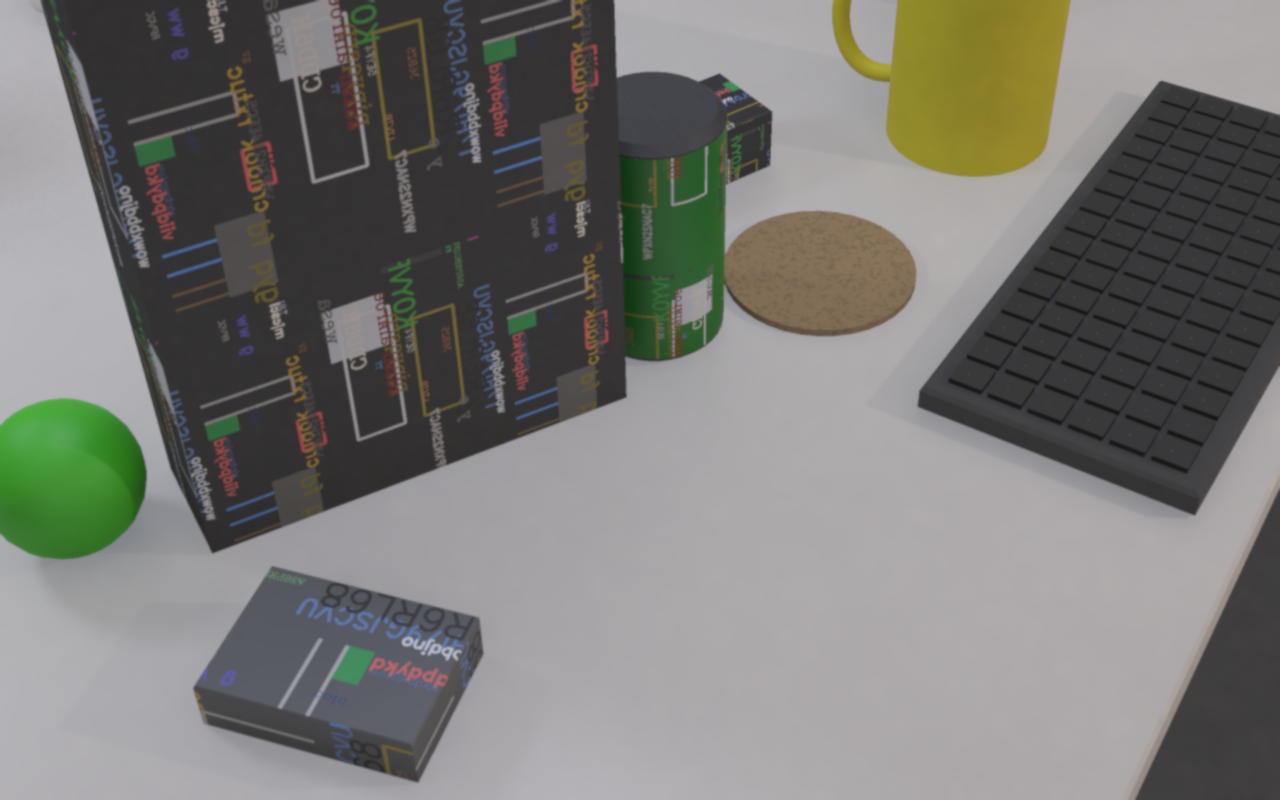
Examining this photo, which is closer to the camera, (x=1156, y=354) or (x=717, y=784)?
(x=717, y=784)

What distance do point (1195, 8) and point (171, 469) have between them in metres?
0.67

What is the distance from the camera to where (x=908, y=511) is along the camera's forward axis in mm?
752

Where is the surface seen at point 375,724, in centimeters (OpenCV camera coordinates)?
(-9.7, 11.9, 64.5)

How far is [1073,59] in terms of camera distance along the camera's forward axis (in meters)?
1.02

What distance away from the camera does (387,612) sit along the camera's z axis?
2.246 ft

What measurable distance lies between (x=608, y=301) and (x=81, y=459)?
0.23 metres

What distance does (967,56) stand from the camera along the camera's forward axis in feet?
2.90

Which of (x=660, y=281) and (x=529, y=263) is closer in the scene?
(x=529, y=263)

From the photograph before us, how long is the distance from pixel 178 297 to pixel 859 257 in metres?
0.36

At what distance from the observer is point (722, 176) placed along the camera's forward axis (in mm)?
777

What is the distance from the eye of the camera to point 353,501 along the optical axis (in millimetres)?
763

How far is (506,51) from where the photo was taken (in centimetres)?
66.0

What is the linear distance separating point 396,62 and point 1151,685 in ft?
1.22

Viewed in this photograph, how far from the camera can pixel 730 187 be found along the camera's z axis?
929 millimetres

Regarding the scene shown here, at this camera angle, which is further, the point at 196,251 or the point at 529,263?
the point at 529,263

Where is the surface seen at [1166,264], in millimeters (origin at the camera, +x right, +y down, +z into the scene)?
(254, -65, 847)
